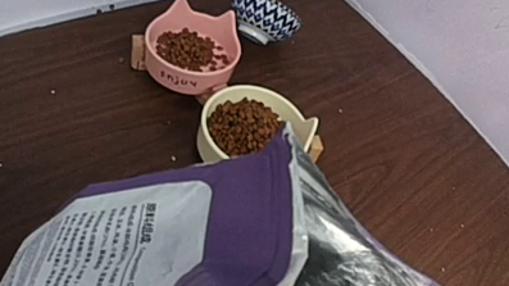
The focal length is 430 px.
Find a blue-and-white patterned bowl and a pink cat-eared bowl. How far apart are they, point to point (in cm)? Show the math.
Blue-and-white patterned bowl: at (267, 22), depth: about 60.1 cm
Pink cat-eared bowl: at (219, 28), depth: about 58.2 cm
Difference in the image plane: about 6.8 cm
Depth difference = 60.1 - 58.2 = 1.9 cm
Straight-line distance = sqrt(difference in the image plane^2 + depth difference^2) = sqrt(6.8^2 + 1.9^2) = 7.1 cm
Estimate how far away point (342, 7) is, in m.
0.821
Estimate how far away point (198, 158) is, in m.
0.501
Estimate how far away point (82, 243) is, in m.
0.166
